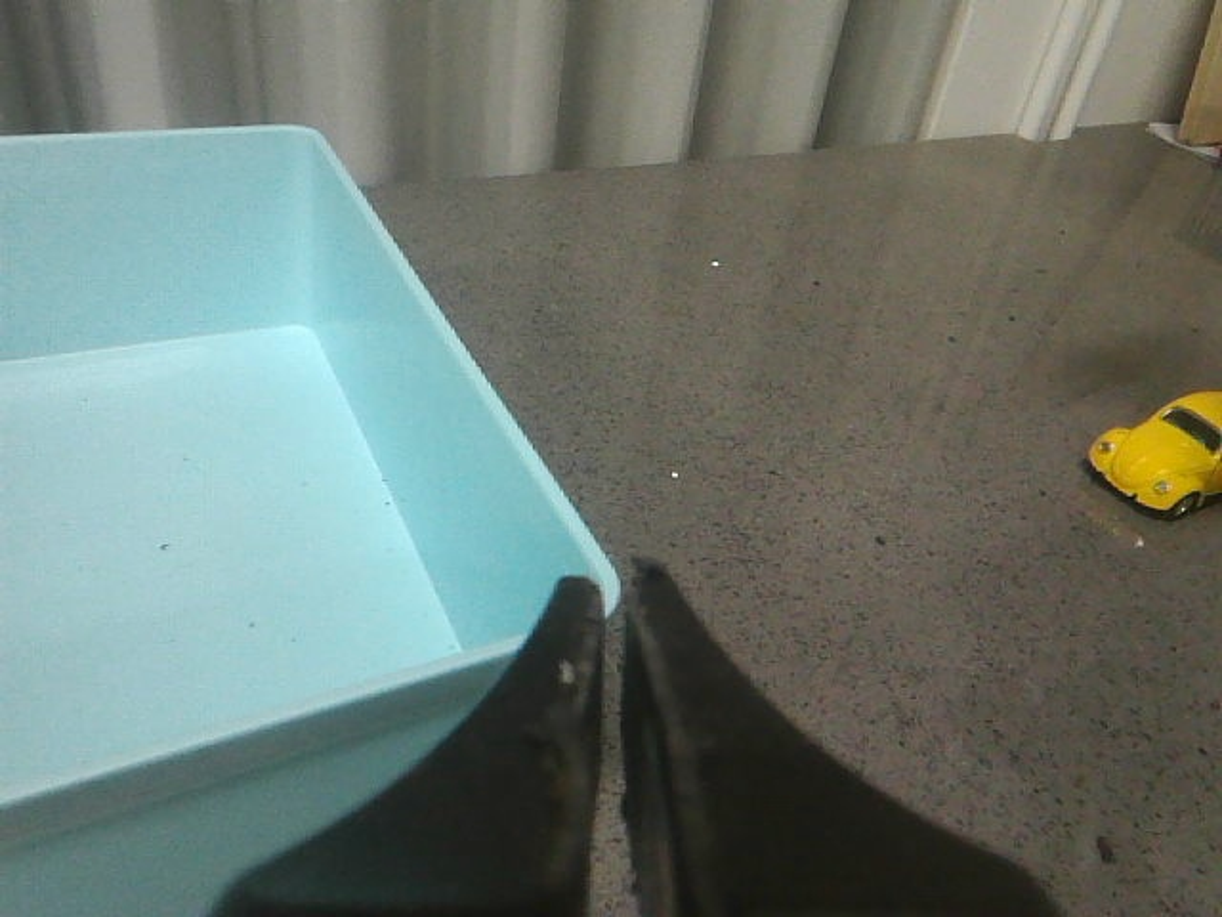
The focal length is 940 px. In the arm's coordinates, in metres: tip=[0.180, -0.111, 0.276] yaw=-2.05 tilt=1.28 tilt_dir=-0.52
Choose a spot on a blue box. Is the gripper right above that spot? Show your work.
Blue box: pixel (287, 533)
Going straight down, the gripper lands: below the picture
Offset right in the picture ≈ -0.091 m
Offset up in the picture ≈ 0.182 m
Picture right, in the arm's axes = (cos(yaw), sin(yaw)) = (cos(-2.05), sin(-2.05)) = (-0.461, -0.887)
Picture up, in the arm's axes = (-sin(yaw), cos(yaw)) = (0.887, -0.461)
Move = offset right × picture right + offset up × picture up = -0.091 × (-0.461, -0.887) + 0.182 × (0.887, -0.461) = (0.203, -0.003) m
Goal = tip + move = (0.180, -0.111) + (0.203, -0.003) = (0.383, -0.114) m
Distance to move = √(0.203² + (-0.003)²) = 0.203 m
Lined up (within 0.02 m)? 0.203 ≥ 0.02, so no
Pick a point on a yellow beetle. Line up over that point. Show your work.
Yellow beetle: pixel (1159, 463)
Going straight down, the gripper lands: below the picture
Offset right in the picture ≈ 0.287 m
Offset up in the picture ≈ 0.270 m
Picture right, in the arm's axes = (cos(yaw), sin(yaw)) = (cos(-2.05), sin(-2.05)) = (-0.461, -0.887)
Picture up, in the arm's axes = (-sin(yaw), cos(yaw)) = (0.887, -0.461)
Move = offset right × picture right + offset up × picture up = 0.287 × (-0.461, -0.887) + 0.270 × (0.887, -0.461) = (0.107, -0.379) m
Goal = tip + move = (0.180, -0.111) + (0.107, -0.379) = (0.287, -0.490) m
Distance to move = √(0.107² + (-0.379)²) = 0.394 m
Lined up before moving (within 0.02 m)? 0.394 ≥ 0.02, so no
